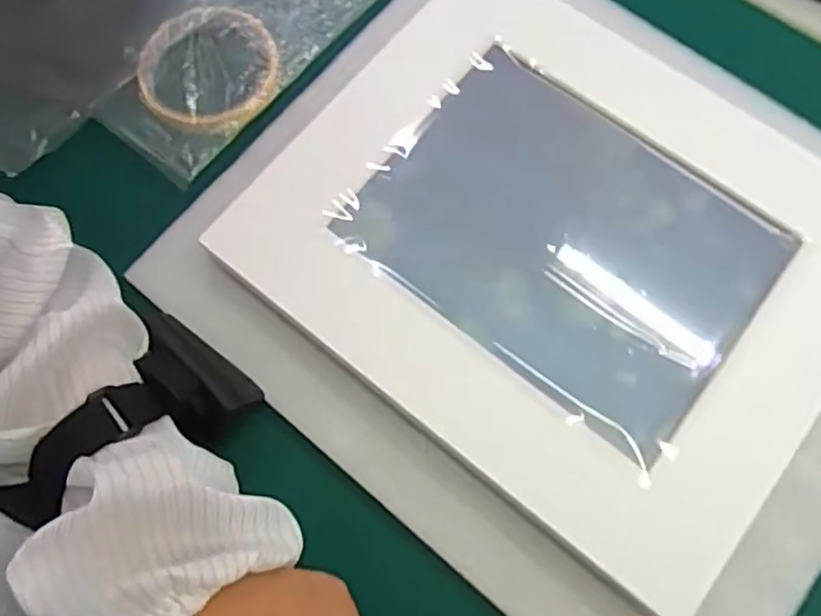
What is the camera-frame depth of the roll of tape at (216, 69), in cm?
41.6
